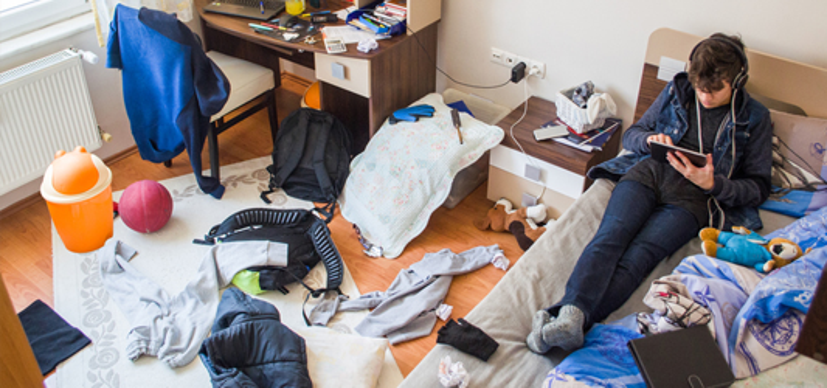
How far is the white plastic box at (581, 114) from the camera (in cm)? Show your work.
Edge pixels: (557, 117), (606, 117)
Real size ≈ 21.1 cm
Size in pixels = 606 − 557 = 49 px
Focal length ≈ 630 px
Distance = focal length × real size / size in pixels = 630 × 21.1 / 49 = 271.3 cm
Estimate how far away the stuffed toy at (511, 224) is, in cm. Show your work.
Edge pixels: (491, 207), (543, 233)
Real size ≈ 25.5 cm
Size in pixels = √((543 − 491)² + (233 − 207)²) = 58 px
Distance = focal length × real size / size in pixels = 630 × 25.5 / 58 = 277.0 cm
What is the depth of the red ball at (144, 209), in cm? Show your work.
Edge pixels: (116, 205), (173, 205)
Real size ≈ 24.2 cm
Size in pixels = 173 − 116 = 57 px
Distance = focal length × real size / size in pixels = 630 × 24.2 / 57 = 267.5 cm
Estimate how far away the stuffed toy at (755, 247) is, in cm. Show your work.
Edge pixels: (699, 231), (798, 258)
Real size ≈ 30.7 cm
Size in pixels = √((798 − 699)² + (258 − 231)²) = 103 px
Distance = focal length × real size / size in pixels = 630 × 30.7 / 103 = 187.8 cm
